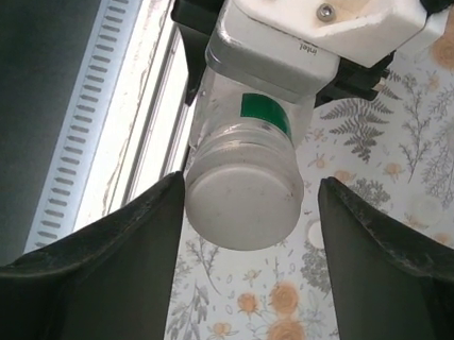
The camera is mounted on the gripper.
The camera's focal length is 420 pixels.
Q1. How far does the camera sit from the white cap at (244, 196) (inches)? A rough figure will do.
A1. Around 5 in.

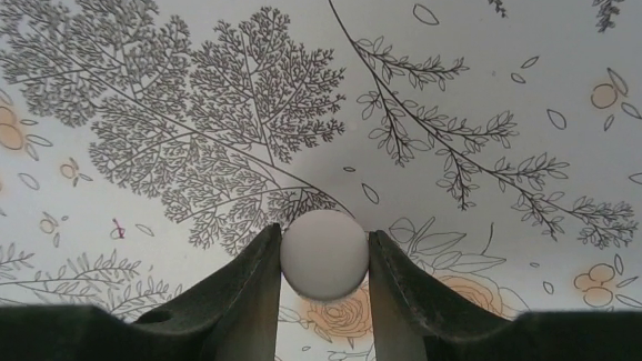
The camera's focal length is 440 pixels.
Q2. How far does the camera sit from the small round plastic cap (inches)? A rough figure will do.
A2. Around 5 in.

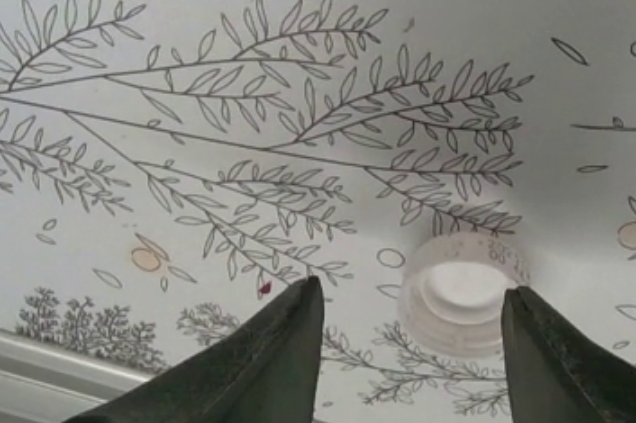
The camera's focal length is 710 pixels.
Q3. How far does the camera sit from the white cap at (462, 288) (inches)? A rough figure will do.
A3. Around 7 in.

